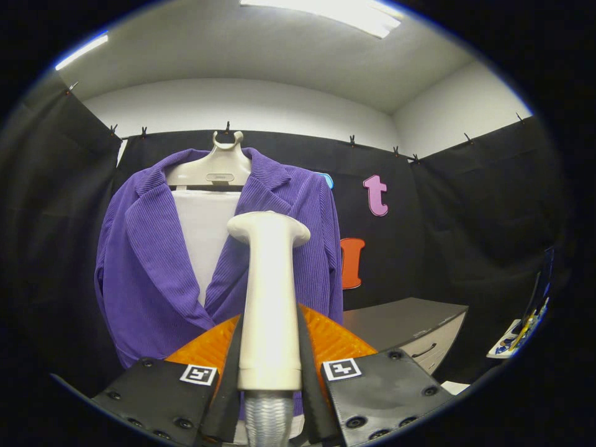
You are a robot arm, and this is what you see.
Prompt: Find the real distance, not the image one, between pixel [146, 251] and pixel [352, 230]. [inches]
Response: Around 41.5in.

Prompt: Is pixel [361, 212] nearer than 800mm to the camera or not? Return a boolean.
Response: false

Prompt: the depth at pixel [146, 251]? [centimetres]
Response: I'd estimate 22.6cm.

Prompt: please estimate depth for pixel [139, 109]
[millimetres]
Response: Somewhere near 1303mm.

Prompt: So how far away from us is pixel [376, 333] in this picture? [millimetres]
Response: Maybe 450mm.

